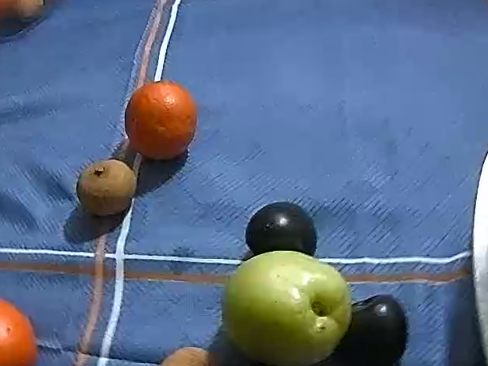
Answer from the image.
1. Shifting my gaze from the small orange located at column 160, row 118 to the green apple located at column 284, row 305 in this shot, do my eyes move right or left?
right
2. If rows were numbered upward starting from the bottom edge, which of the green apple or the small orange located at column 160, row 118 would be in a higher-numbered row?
the small orange
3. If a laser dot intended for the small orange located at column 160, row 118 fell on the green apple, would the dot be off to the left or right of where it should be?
right
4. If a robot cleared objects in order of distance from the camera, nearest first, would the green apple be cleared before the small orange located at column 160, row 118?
yes
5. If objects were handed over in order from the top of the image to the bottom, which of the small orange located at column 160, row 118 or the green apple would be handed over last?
the green apple
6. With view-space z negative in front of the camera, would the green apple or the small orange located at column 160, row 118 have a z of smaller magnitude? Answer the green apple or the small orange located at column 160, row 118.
the green apple
